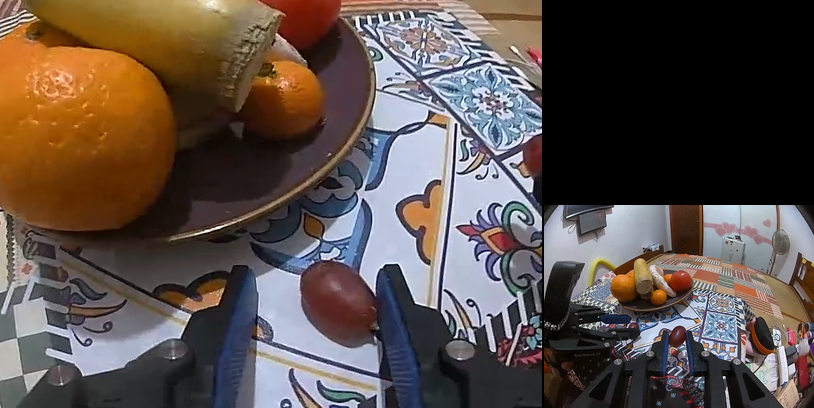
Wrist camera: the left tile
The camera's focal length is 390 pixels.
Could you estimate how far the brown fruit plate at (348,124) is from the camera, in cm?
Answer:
That's 15.2 centimetres.
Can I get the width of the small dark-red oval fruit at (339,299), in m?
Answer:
I'd say 0.022 metres.
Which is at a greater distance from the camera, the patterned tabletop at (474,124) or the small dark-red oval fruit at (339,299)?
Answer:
The patterned tabletop, I'd say.
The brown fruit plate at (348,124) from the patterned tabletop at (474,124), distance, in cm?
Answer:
I get 8.9 centimetres.
